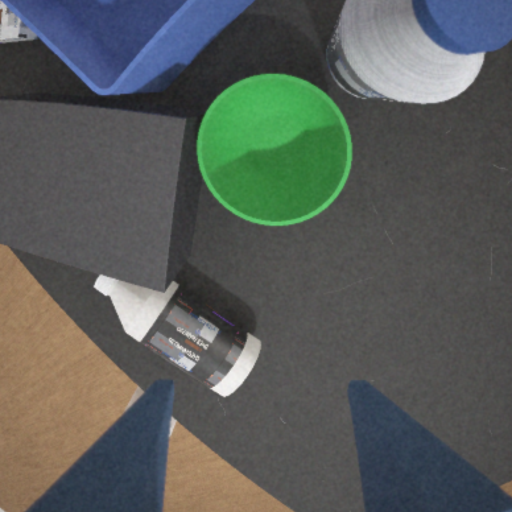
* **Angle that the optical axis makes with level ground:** 64°
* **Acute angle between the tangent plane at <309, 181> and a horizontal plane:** 52°
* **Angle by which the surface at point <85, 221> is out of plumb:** 90°
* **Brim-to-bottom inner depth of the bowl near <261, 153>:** 0.05 m
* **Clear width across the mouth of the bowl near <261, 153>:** 0.09 m
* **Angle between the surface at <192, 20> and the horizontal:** 90°
